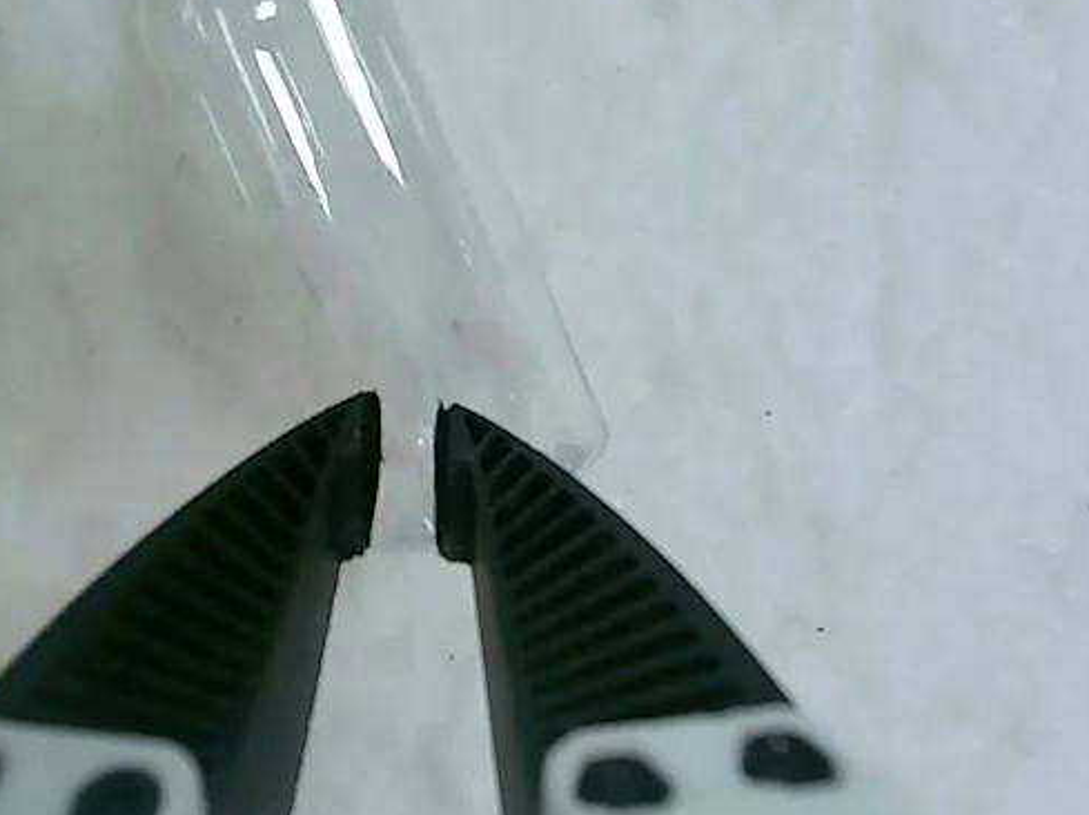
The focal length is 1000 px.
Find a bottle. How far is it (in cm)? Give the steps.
Position in the image: (328, 114)
Endpoints: (215, 205), (462, 92)
Apparent size = sqrt((462 - 215)^2 + (205 - 92)^2) = 272 px
True size ≈ 4.9 cm
Depth = focal length * true size / apparent size = 1000 * 4.9 / 272 = 18.0 cm
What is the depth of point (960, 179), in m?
0.179
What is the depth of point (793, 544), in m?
0.183
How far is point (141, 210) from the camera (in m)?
0.182
